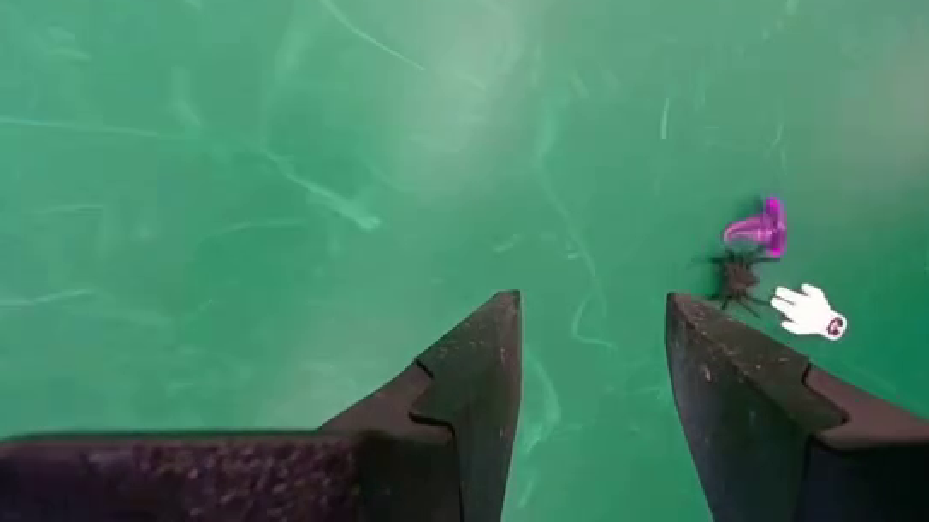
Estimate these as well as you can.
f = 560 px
If the gripper's fingertips can go 0.2 meters, is the black spider close enough to reach in a straight line? Answer yes or no.
Answer: Yes
Looking at this photo, which direction (right or left) should the gripper shift to avoid the purple witch hat?
Answer: left
Looking at this image, if the gripper moves 0.062 meters forward, will the fingertips travel beyond the purple witch hat? Answer yes or no.
Answer: No
